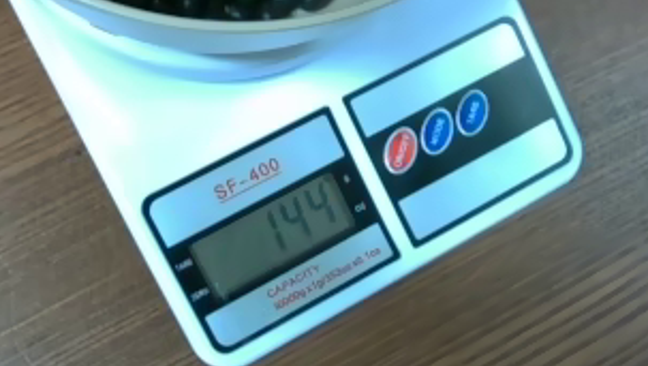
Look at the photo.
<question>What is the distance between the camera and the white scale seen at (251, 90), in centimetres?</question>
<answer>About 22.2 centimetres from the camera.</answer>
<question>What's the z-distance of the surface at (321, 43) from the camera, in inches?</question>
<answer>Around 8.9 inches.</answer>
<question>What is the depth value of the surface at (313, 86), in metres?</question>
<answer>About 0.227 metres from the camera.</answer>
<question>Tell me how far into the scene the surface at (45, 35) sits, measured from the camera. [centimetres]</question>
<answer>I'd say 21.2 centimetres.</answer>
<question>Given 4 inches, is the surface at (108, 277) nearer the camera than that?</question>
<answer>no</answer>
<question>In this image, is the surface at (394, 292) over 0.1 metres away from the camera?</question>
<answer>yes</answer>
